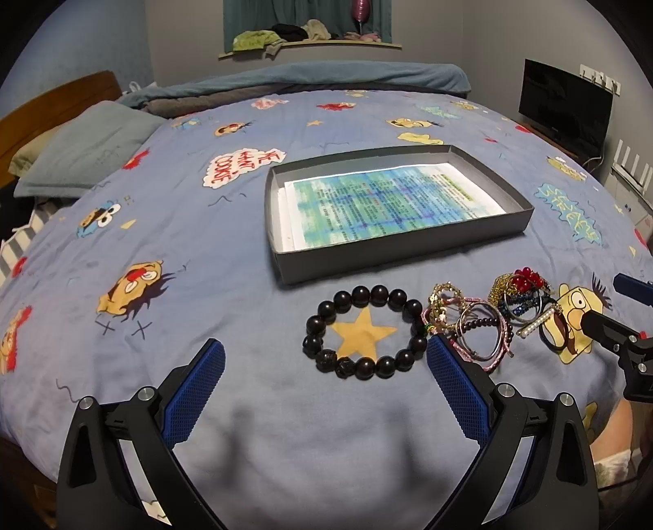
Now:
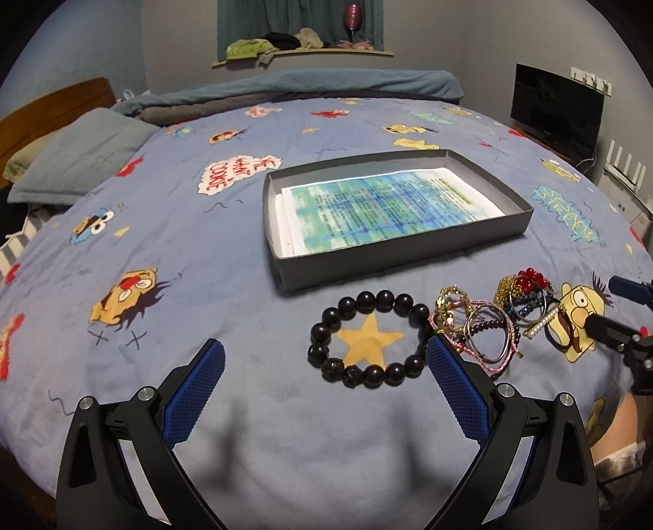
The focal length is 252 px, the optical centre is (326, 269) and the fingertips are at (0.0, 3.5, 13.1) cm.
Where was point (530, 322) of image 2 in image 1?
[524, 322]
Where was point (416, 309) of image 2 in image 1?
[409, 304]
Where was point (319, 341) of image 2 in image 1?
[314, 333]
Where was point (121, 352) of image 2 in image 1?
[128, 341]
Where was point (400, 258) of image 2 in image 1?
[397, 254]
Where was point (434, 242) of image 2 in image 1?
[433, 239]
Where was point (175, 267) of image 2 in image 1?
[179, 260]
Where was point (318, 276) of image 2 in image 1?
[316, 270]
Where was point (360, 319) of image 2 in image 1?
[354, 313]
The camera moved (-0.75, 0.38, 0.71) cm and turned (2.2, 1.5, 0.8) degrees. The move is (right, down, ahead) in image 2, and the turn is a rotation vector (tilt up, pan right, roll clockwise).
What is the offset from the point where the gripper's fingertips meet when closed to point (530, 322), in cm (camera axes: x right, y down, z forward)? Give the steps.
In image 1: (524, 322)
Lens distortion: too large to triangulate
Estimated depth ≈ 16.4 cm
Right of the camera ≈ 18.0 cm
Down from the camera ≈ 4.7 cm
Offset = (right, down, depth) - fingertips = (18.0, 4.7, 16.4) - (0.0, 3.5, 13.1) = (18.0, 1.2, 3.3) cm
Would the fingertips close on that exact spot? no
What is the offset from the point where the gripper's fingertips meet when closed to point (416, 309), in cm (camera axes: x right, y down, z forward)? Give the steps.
In image 1: (409, 304)
Lens distortion: too large to triangulate
Estimated depth ≈ 18.1 cm
Right of the camera ≈ 6.8 cm
Down from the camera ≈ 3.0 cm
Offset = (right, down, depth) - fingertips = (6.8, 3.0, 18.1) - (0.0, 3.5, 13.1) = (6.8, -0.5, 5.0) cm
Would the fingertips close on that exact spot? no
